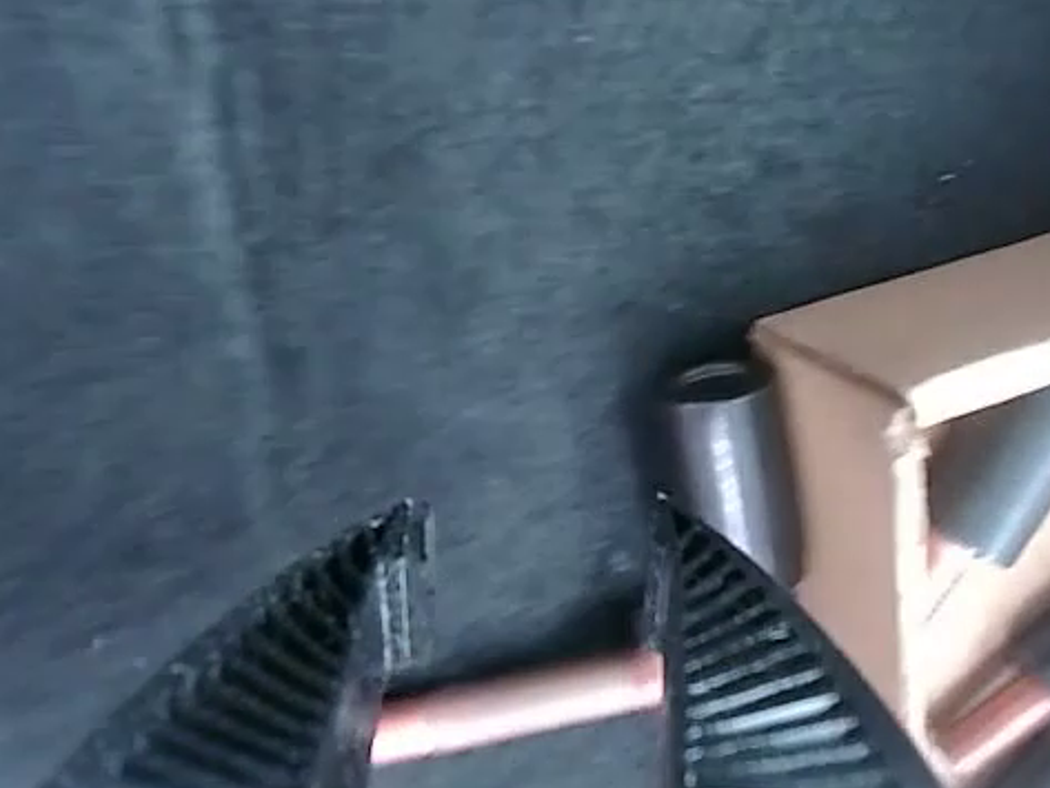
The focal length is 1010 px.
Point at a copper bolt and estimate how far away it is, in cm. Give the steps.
Position in the image: (522, 702)
Edges: (510, 676), (522, 734)
Apparent size = sqrt((522 - 510)^2 + (734 - 676)^2) = 59 px
Real size: about 1.0 cm
Depth = focal length * real size / apparent size = 1010 * 1.0 / 59 = 17.1 cm
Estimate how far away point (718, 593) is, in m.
0.110
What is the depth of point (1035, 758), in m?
0.233
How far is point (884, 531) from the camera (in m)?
0.166
